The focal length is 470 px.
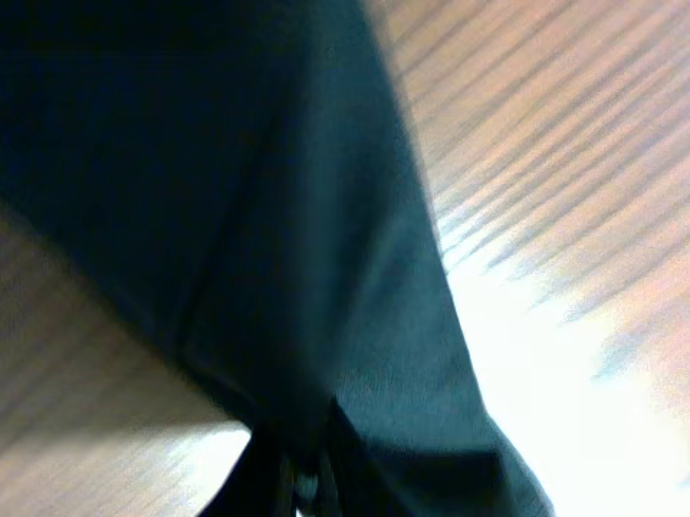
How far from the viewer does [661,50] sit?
93mm

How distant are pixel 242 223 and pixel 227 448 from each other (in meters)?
0.048

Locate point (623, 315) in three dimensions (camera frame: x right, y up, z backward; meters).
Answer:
(0.065, -0.013, -0.114)

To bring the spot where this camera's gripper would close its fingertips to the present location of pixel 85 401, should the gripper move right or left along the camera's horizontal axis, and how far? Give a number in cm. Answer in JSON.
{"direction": "left", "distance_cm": 4.0}

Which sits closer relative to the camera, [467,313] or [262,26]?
[262,26]

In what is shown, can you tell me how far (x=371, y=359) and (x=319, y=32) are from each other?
0.201 ft

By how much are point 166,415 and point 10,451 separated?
0.099ft

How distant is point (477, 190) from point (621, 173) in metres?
0.032

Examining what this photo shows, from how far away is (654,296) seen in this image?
4.52 inches

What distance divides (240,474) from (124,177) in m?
0.049

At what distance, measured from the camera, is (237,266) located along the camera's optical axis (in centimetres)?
8.2

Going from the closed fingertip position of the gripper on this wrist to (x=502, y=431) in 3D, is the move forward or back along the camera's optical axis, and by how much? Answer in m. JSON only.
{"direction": "forward", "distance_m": 0.021}

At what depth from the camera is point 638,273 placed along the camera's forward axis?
11.1cm

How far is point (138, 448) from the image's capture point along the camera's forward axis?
90mm

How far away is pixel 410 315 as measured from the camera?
0.095 metres

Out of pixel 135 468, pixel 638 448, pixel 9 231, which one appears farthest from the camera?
pixel 638 448

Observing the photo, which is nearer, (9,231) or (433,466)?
(9,231)

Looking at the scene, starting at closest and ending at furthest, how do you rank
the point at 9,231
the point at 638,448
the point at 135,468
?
1. the point at 9,231
2. the point at 135,468
3. the point at 638,448

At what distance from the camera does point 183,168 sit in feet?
0.244

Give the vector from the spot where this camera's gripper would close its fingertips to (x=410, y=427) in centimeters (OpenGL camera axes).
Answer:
(2.3, -0.4, -1.0)

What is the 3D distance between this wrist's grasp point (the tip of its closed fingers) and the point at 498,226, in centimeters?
5.6

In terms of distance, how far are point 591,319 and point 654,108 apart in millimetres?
46

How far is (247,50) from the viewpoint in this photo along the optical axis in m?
0.071

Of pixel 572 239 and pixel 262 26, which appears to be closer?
pixel 262 26

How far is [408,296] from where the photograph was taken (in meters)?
0.094

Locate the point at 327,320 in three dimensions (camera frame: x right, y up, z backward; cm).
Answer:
(-0.4, -1.2, -9.0)

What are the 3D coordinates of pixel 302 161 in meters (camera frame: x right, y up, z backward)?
(-0.007, 0.016, -0.079)
